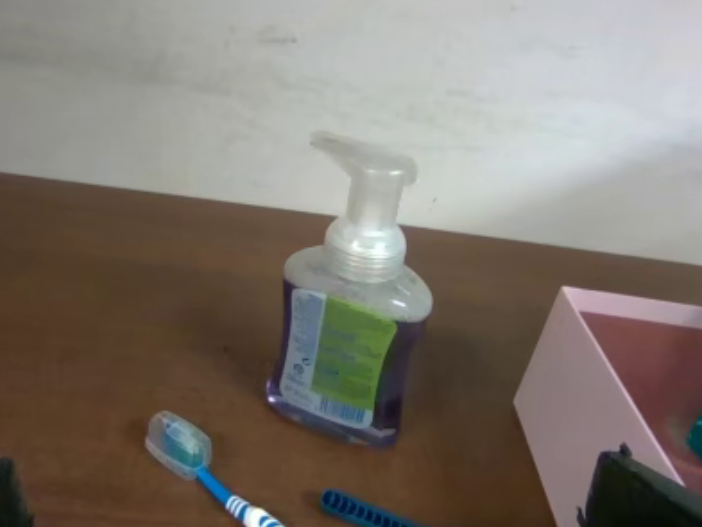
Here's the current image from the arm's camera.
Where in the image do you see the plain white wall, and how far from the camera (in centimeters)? (59, 47), 55.1cm
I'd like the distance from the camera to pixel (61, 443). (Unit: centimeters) Close to 30.3cm.
